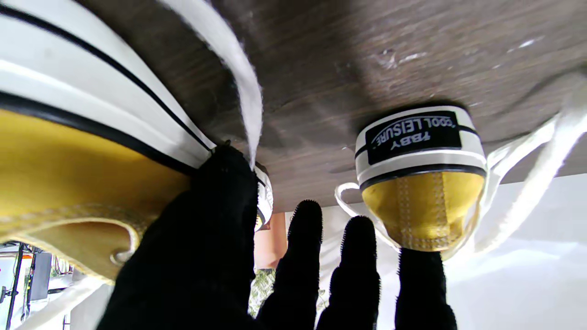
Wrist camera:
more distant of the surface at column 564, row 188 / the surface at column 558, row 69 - the surface at column 564, row 188
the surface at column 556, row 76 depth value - 94 mm
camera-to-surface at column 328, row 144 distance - 157 mm
